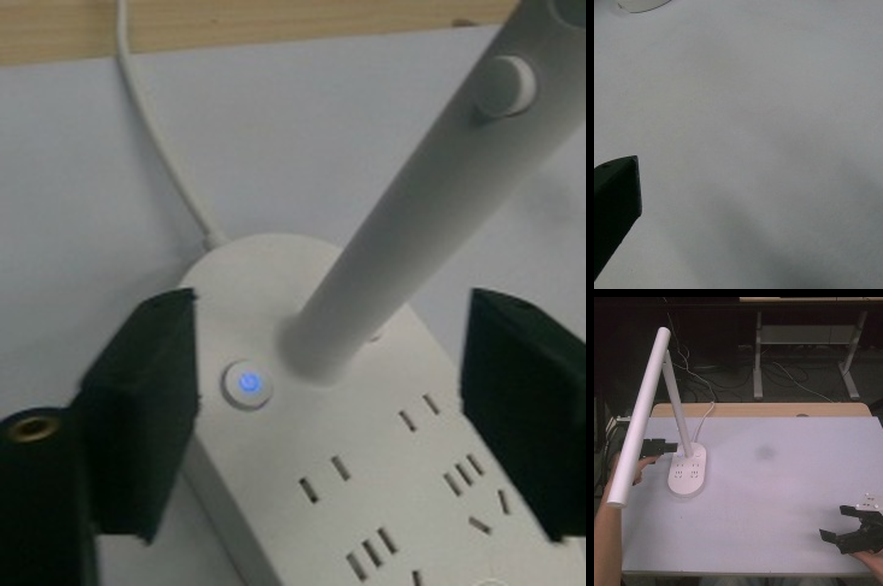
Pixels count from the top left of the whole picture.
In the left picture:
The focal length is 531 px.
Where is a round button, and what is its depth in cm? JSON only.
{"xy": [248, 382], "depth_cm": 16.4}
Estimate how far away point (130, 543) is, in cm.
15.9
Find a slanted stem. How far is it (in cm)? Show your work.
Location: (450, 183)
Opposite edges: (435, 121), (508, 193)
Size in pixels = sqrt((508 - 435)^2 + (193 - 121)^2) = 103 px
Real size ≈ 2.0 cm
Depth = focal length * real size / size in pixels = 531 * 2.0 / 103 = 10.3 cm
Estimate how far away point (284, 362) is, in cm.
17.3
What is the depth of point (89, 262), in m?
0.204
